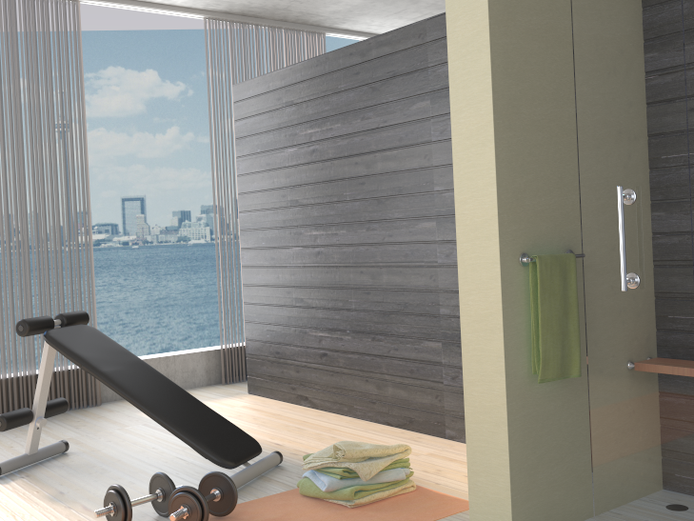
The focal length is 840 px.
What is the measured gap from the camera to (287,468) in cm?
394

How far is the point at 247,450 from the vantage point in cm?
381

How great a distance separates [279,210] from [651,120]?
11.1ft

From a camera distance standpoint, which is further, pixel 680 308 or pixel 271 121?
pixel 271 121

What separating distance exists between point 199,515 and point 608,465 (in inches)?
56.9

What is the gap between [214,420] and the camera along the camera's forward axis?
3.93m

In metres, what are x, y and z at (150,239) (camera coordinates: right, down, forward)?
(-7.95, -0.85, 34.39)

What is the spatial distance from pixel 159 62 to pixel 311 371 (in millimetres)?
31201

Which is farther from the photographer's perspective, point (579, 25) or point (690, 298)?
point (579, 25)

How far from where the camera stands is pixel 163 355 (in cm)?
615

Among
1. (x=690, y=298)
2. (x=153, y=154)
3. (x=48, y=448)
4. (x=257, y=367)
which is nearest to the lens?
(x=690, y=298)

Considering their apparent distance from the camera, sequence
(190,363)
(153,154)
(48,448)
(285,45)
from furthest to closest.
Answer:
(153,154) > (285,45) > (190,363) > (48,448)

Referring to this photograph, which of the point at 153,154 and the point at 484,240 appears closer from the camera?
the point at 484,240

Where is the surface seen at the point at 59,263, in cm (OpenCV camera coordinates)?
(-189, 2, 558)

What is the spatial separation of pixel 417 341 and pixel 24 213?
273 cm

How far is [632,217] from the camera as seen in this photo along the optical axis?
2.39 metres

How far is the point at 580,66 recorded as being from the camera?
98.7 inches

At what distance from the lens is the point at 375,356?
4.75m

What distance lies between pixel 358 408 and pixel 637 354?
8.76 ft

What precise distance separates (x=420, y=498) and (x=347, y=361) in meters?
1.65

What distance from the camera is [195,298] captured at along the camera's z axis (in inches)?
1365

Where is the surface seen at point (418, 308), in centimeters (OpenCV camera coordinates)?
(38, 25, 443)

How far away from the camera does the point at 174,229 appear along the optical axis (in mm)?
34491
